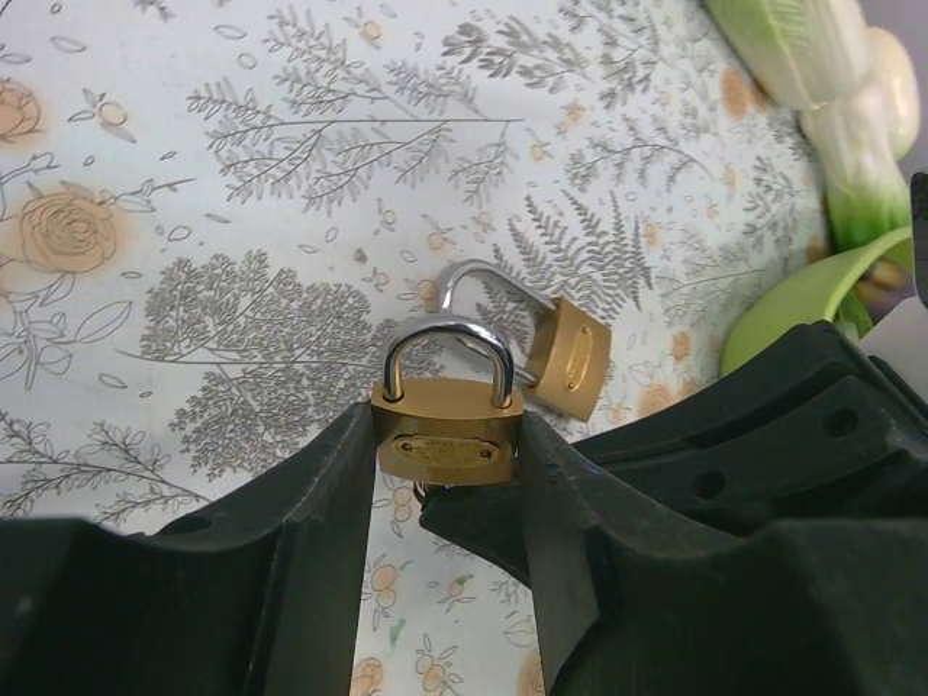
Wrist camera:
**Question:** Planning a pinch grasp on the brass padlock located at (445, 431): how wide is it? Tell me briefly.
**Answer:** The brass padlock located at (445, 431) is approximately 0.037 m in width.

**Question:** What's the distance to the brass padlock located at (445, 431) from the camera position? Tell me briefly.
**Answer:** The camera sees the brass padlock located at (445, 431) at a depth of 0.138 m.

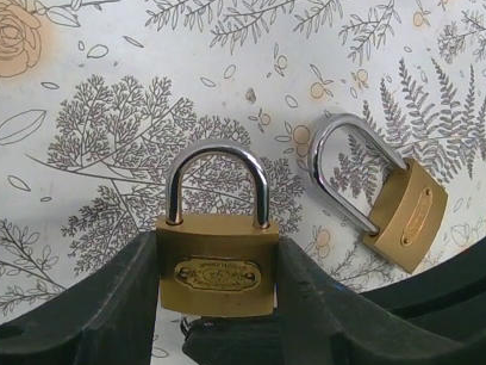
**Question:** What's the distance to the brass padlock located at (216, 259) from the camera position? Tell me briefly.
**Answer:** The camera sees the brass padlock located at (216, 259) at a depth of 0.137 m.

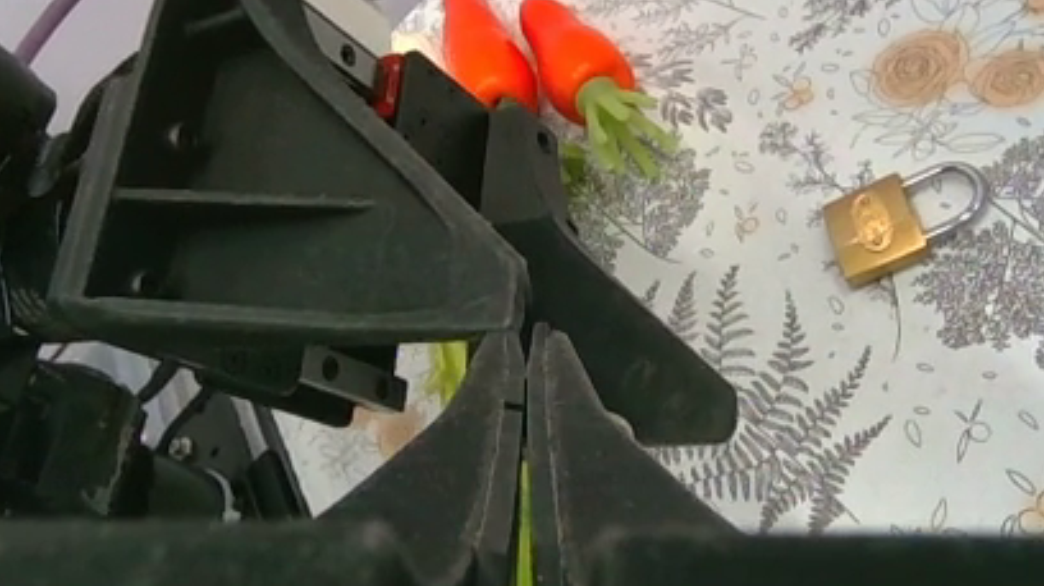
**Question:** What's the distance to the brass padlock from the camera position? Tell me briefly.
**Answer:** The camera sees the brass padlock at a depth of 0.368 m.

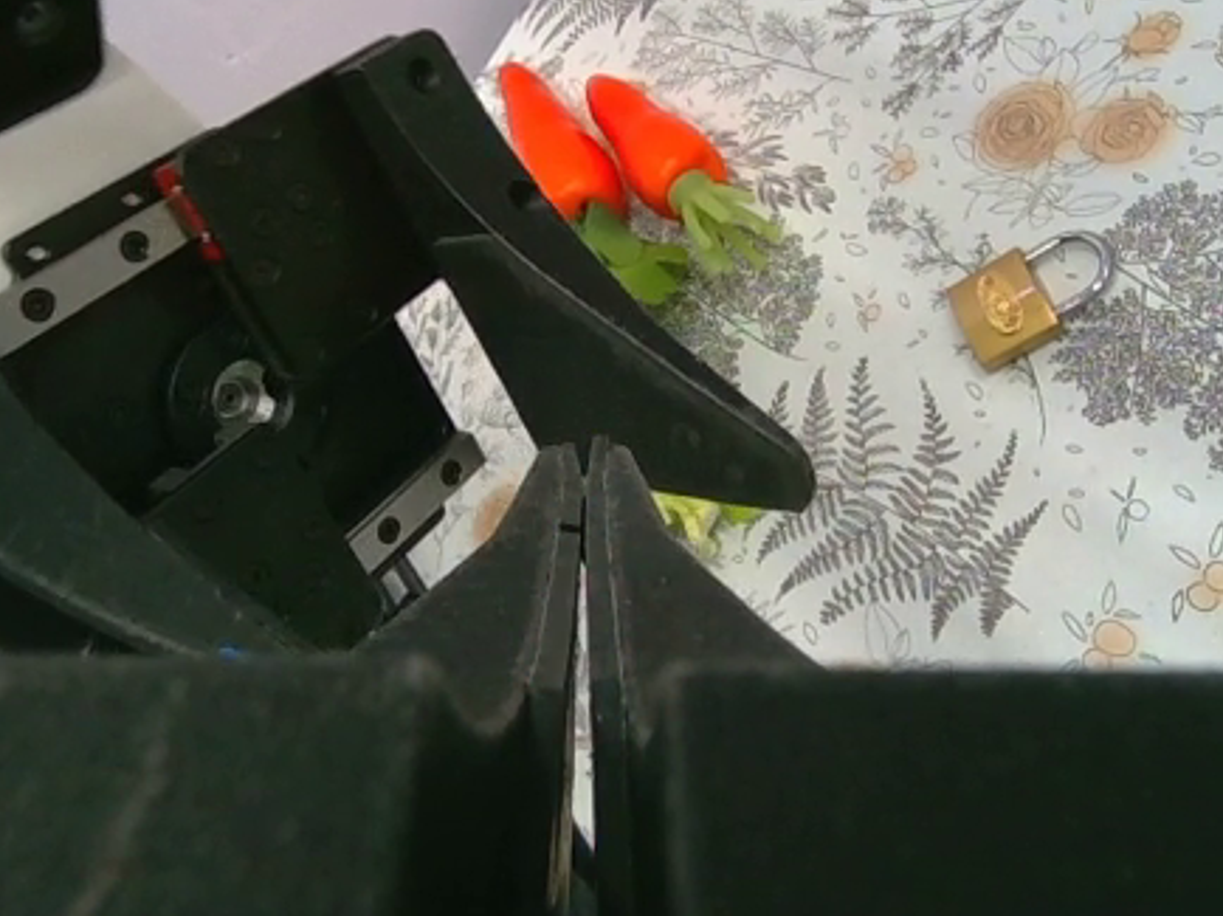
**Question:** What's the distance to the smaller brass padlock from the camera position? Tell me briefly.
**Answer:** The camera sees the smaller brass padlock at a depth of 0.397 m.

